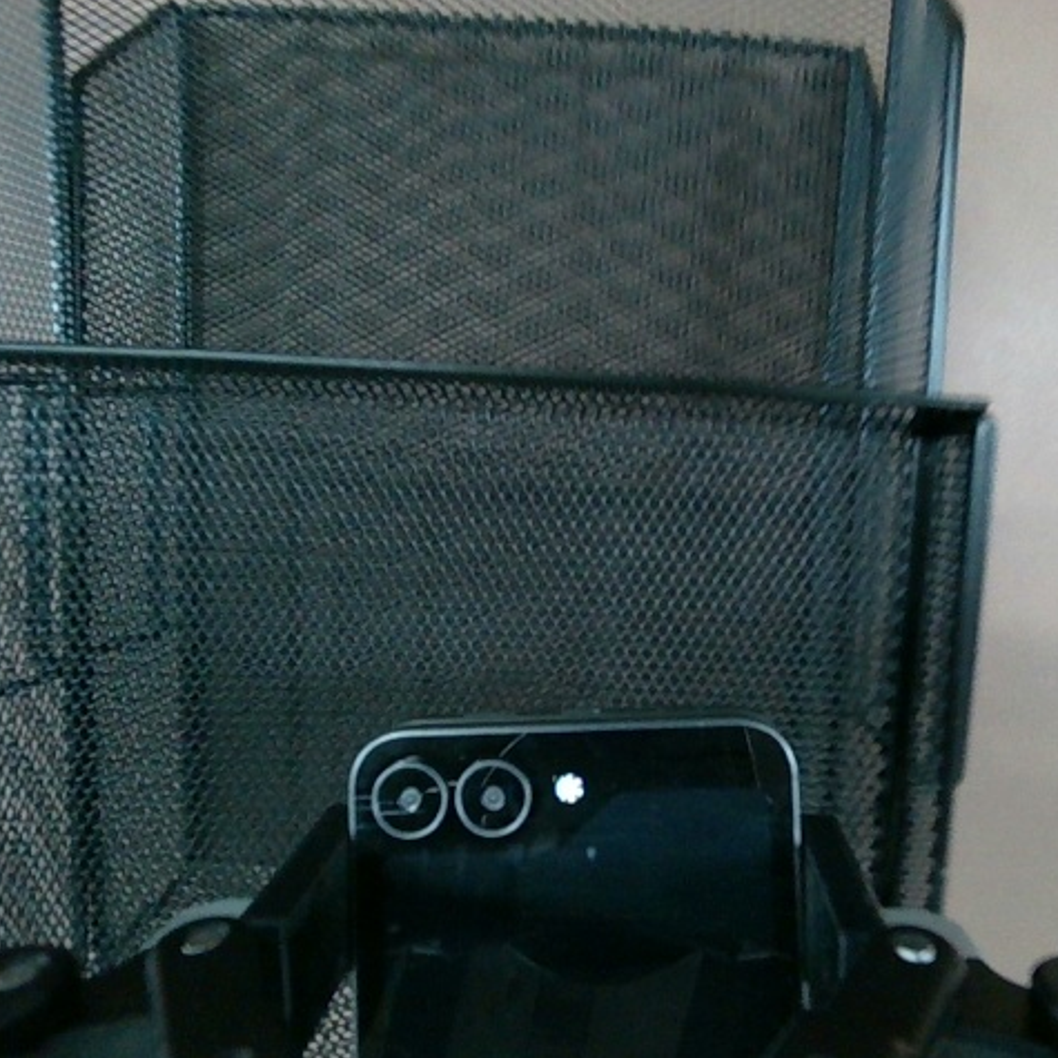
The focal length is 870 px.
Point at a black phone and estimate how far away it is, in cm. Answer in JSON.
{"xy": [580, 885], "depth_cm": 13.7}
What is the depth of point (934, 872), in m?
0.197
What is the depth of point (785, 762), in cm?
14.0
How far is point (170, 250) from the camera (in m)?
0.299
